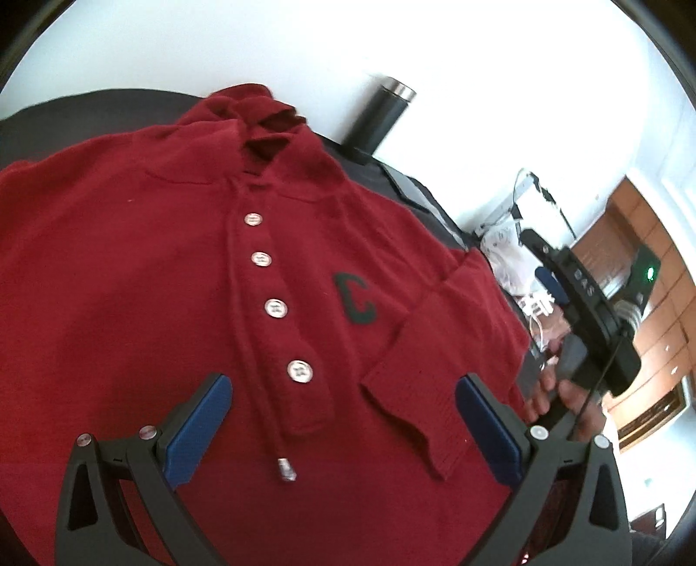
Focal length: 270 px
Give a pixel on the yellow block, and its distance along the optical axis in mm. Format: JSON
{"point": null, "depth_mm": null}
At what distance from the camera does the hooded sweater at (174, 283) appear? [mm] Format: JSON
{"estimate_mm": 128}
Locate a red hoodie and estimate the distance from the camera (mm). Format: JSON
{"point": [144, 305], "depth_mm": 110}
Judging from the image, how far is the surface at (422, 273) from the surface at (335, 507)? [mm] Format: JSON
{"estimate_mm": 248}
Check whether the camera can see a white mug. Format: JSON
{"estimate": false}
